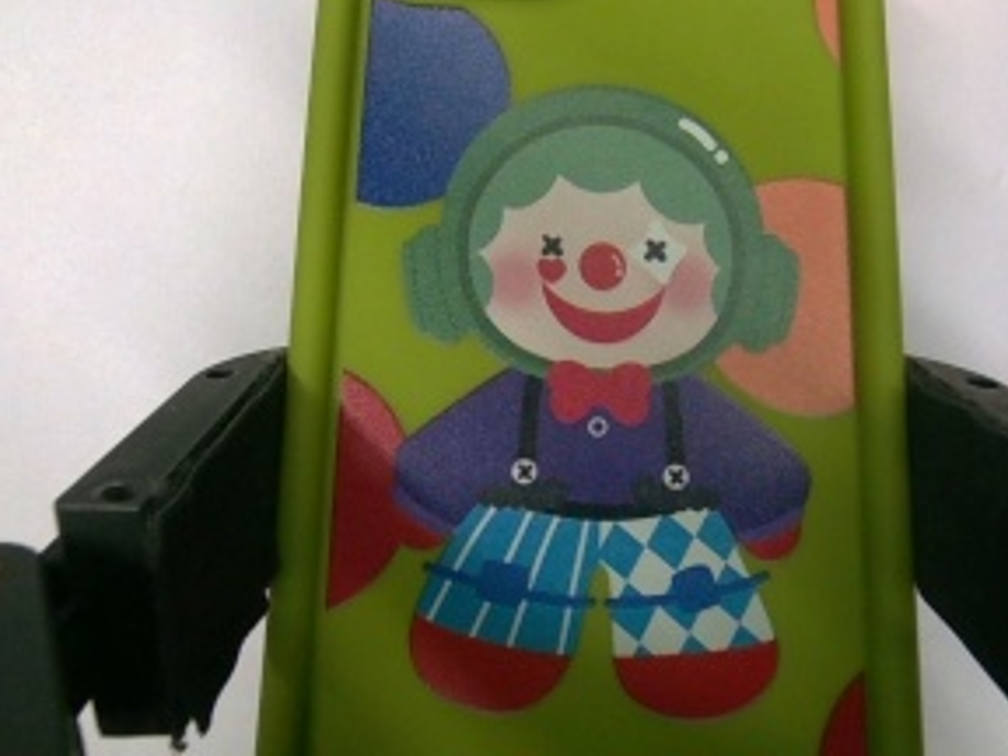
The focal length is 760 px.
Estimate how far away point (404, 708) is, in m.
0.075
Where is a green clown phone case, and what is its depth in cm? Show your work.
Position in the image: (610, 372)
Opposite edges: (292, 336), (897, 336)
Size in the image = 897 - 292 = 605 px
True size ≈ 6.5 cm
Depth = focal length · true size / size in the image = 760 · 6.5 / 605 = 8.2 cm
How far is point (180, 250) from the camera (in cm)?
14.0
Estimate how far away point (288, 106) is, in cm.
14.7
